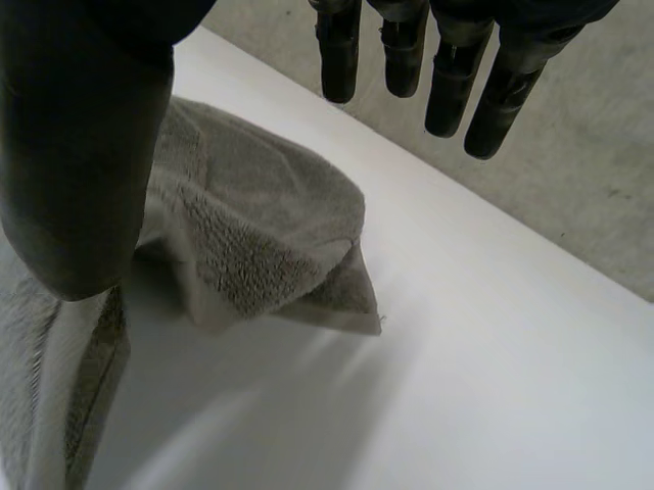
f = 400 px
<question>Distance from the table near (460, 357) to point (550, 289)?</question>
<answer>The vector from point (550, 289) to the table near (460, 357) has a length of 0.231 m.</answer>
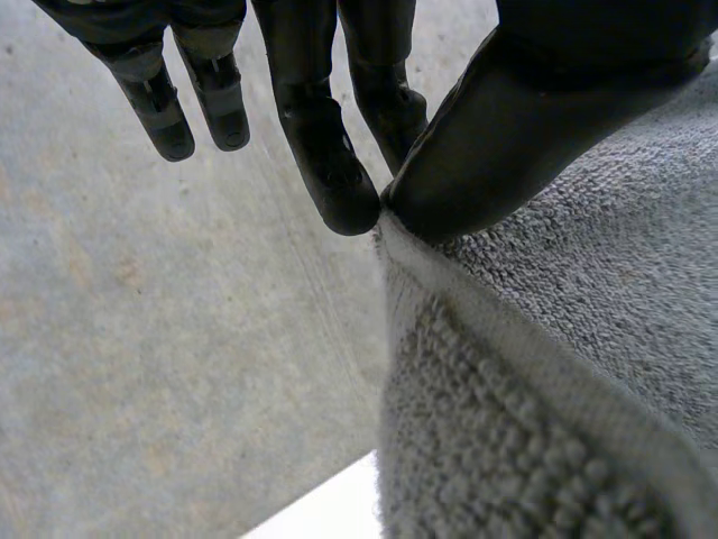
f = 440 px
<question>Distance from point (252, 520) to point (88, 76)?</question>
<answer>The vector from point (88, 76) to point (252, 520) has a length of 0.681 m.</answer>
